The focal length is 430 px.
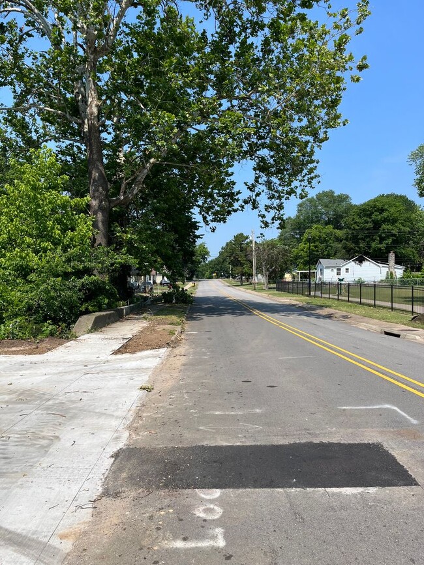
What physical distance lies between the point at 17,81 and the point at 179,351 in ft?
52.7

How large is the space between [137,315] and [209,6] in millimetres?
14167

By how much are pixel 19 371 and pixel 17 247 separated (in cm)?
647

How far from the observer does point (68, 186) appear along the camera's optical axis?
21000 mm

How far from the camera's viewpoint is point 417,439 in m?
4.95

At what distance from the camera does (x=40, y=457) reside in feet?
15.1

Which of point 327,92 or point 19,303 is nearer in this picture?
point 19,303

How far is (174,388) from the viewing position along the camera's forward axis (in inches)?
296

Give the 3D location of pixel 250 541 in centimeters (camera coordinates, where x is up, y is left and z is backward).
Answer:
(-187, -27, -307)

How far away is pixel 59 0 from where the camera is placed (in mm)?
14578

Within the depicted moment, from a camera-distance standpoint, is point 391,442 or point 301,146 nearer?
point 391,442

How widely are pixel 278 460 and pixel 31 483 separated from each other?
242 centimetres

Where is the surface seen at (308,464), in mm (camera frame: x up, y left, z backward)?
(-1843, -974, -4312)

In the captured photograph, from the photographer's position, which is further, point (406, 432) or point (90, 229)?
point (90, 229)

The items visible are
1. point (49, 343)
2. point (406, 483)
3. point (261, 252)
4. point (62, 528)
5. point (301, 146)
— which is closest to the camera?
point (62, 528)

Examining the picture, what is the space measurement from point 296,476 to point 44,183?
1343 centimetres

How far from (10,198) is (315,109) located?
12.3 metres

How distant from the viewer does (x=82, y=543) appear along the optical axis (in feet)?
10.2

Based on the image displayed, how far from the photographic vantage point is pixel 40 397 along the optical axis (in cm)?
689

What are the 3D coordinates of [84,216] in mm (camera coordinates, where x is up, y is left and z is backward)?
(2370, 4587, -15320)

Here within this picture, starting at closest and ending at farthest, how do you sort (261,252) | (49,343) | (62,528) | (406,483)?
(62,528) < (406,483) < (49,343) < (261,252)

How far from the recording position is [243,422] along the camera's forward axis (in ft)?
18.5

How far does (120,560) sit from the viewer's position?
2.90 metres
